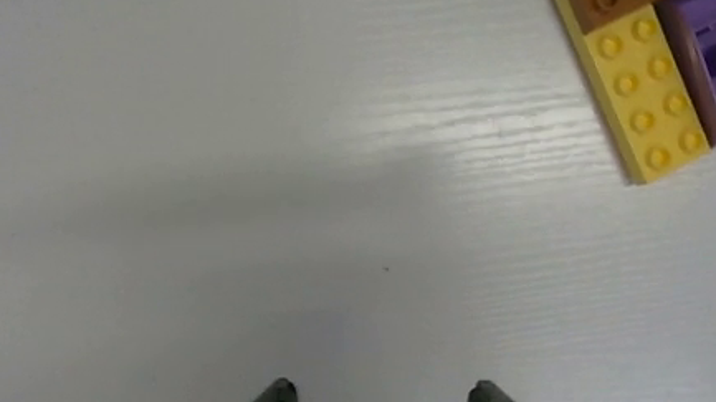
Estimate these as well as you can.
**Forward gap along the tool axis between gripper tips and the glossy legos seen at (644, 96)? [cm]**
About 14.5 centimetres, forward only.

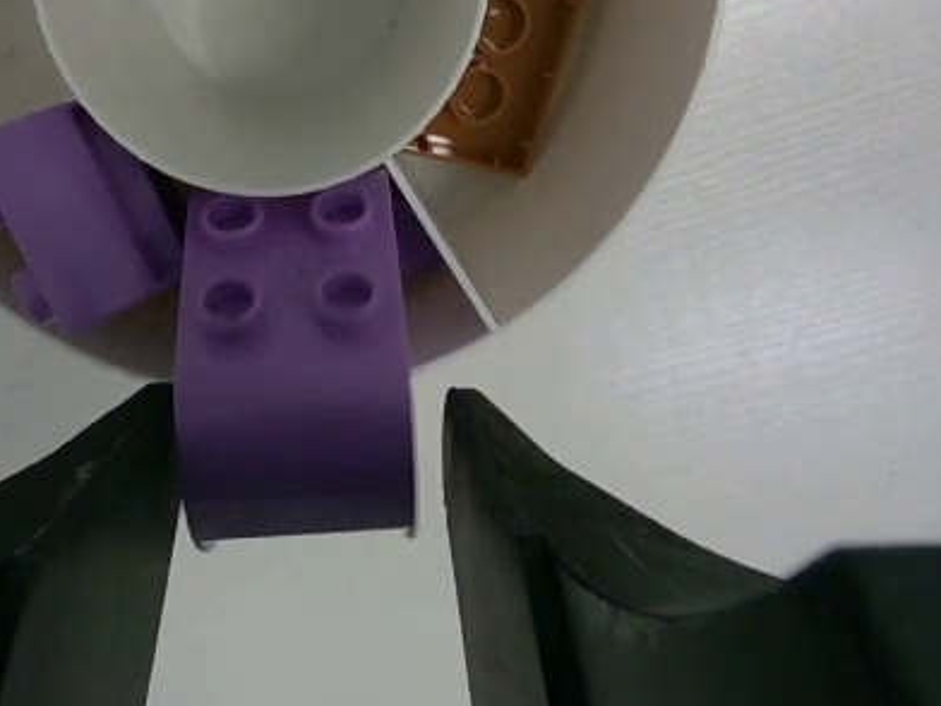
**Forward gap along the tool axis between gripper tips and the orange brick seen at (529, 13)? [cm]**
About 8.5 centimetres, forward only.

